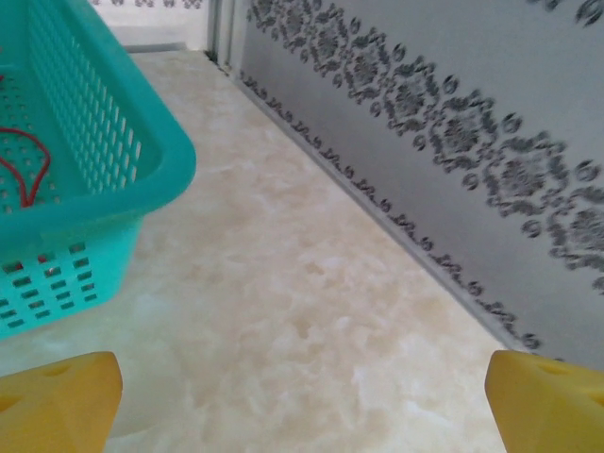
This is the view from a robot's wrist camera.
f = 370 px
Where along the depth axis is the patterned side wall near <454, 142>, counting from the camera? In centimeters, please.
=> 31 cm.
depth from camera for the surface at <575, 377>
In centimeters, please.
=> 7 cm.
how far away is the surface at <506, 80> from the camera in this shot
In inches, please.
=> 10 in.
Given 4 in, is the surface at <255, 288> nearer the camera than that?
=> No.
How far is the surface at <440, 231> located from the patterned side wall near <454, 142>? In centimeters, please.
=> 8 cm.
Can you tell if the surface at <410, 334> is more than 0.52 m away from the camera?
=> No.
